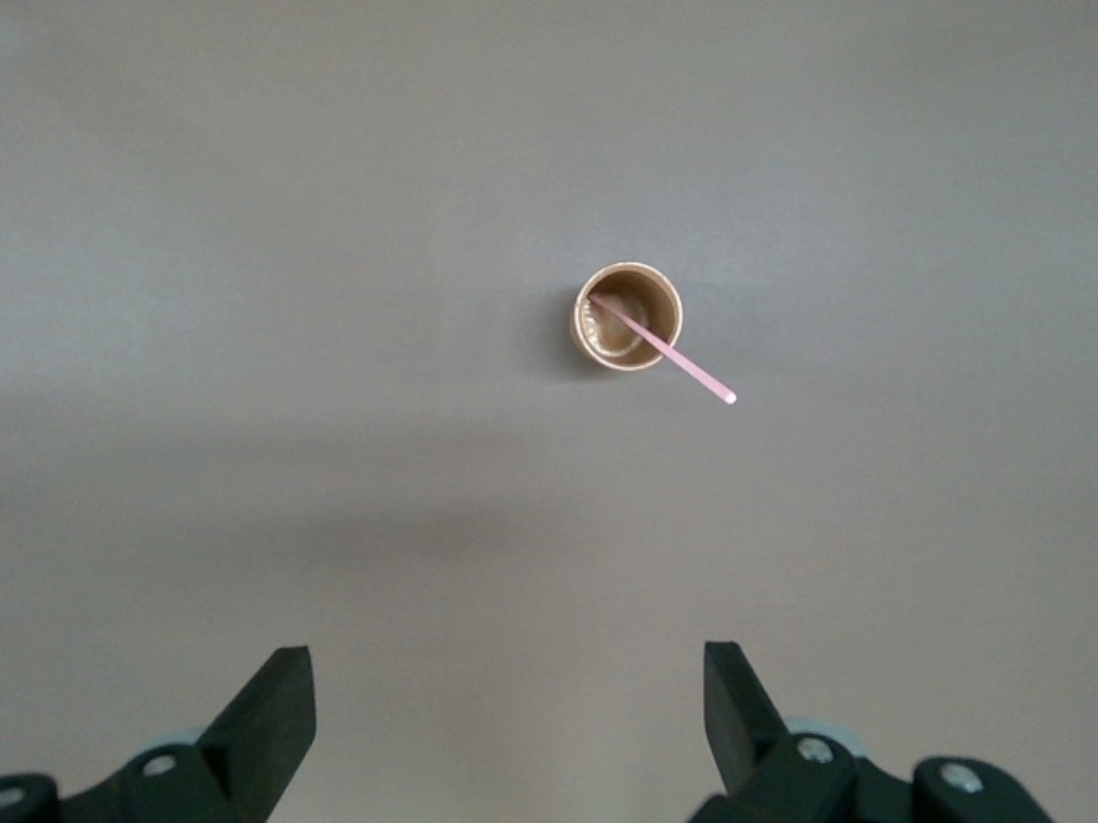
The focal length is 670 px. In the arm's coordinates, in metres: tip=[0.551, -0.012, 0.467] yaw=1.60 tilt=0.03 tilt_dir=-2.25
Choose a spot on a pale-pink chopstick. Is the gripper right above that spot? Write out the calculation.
Pale-pink chopstick: at (664, 350)
Where the gripper would land: (550, 430)
Gap right in the picture ≈ 0.090 m
Gap up in the picture ≈ 0.073 m
Picture right, in the arm's axes = (cos(yaw), sin(yaw)) = (cos(1.60), sin(1.60)) = (-0.029, 1.000)
Picture up, in the arm's axes = (-sin(yaw), cos(yaw)) = (-1.000, -0.029)
Move = gap right × picture right + gap up × picture up = 0.090 × (-0.029, 1.000) + 0.073 × (-1.000, -0.029) = (-0.076, 0.088) m
Goal = tip + move = (0.551, -0.012) + (-0.076, 0.088) = (0.475, 0.076) m
Distance to move = √((-0.076)² + 0.088²) = 0.116 m
Lined up (within 0.02 m)? 0.116 ≥ 0.02, so no
